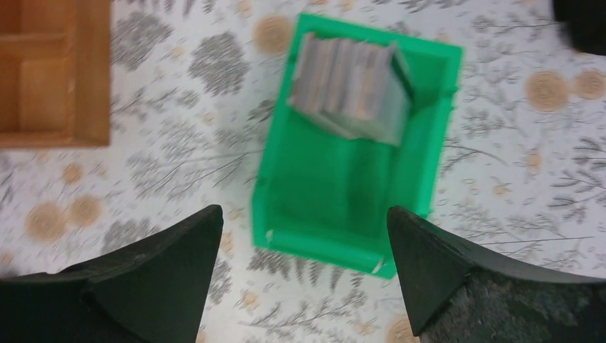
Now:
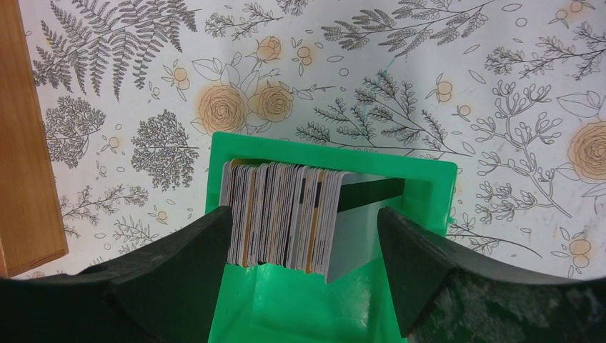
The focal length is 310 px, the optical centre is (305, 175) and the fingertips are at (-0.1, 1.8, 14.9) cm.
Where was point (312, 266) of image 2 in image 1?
[362, 112]
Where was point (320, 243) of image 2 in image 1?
[371, 96]
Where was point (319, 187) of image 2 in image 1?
[371, 55]
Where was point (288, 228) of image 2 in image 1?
[346, 83]
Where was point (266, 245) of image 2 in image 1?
[329, 95]
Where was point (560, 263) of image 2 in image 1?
[520, 171]
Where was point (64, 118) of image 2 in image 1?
[132, 30]
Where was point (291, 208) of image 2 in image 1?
[349, 69]
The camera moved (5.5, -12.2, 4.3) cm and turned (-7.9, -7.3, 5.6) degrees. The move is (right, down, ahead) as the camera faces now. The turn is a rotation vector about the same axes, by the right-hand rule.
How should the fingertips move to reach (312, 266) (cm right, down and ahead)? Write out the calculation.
In image 1: (362, 112)
Lens distortion: small
Corrected for the turn = (362, 112) rotated by (7.9, 7.3, -5.6) degrees = (398, 55)
Disparity in y = 55 − 266 = -211 px
Pixels from centre = 55 − 175 = -120 px
Depth = (focal length × move down − pixels from centre × move ahead) / disparity = (310 × (-12.2) − (-120) × 4.3) / (-211) = (-3782 − (-516)) / (-211) = -3266 / (-211) = 15.5 cm
Right of the camera = (x − centre x) × depth / focal length = (312 − 305) × 15.5 / 310 = 0.3 cm
Down from the camera = (y − centre y) × depth / focal length = (266 − 175) × 15.5 / 310 = 4.5 cm
From the fingertips = (right, down, depth) − fingertips = (0.3, 4.5, 15.5) − (-0.1, 1.8, 14.9) = (0.4, 2.7, 0.6) cm
Between the fingers? no
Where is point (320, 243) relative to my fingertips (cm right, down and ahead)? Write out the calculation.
In image 1: (371, 96)
Lens distortion: small
Corrected for the turn = (371, 96) rotated by (7.9, 7.3, -5.6) degrees = (407, 36)
Disparity in y = 36 − 243 = -207 px
Pixels from centre = 36 − 175 = -139 px
Depth = (focal length × move down − pixels from centre × move ahead) / disparity = (310 × (-12.2) − (-139) × 4.3) / (-207) = (-3782 − (-597.7)) / (-207) = -3184.3 / (-207) = 15.4 cm
Right of the camera = (x − centre x) × depth / focal length = (320 − 305) × 15.4 / 310 = 0.7 cm
Down from the camera = (y − centre y) × depth / focal length = (243 − 175) × 15.4 / 310 = 3.4 cm
From the fingertips = (right, down, depth) − fingertips = (0.7, 3.4, 15.4) − (-0.1, 1.8, 14.9) = (0.8, 1.6, 0.5) cm
Between the fingers? maybe
